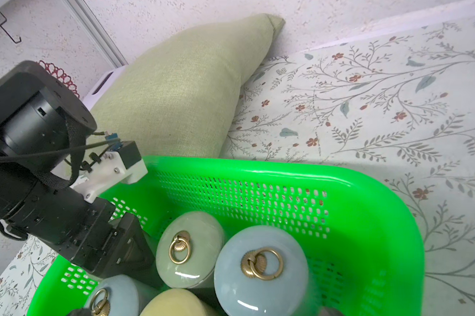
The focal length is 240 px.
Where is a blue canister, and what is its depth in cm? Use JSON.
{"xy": [268, 296], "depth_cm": 18.0}
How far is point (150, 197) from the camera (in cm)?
41.0
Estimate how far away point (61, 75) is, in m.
0.705
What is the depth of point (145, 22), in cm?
66.4
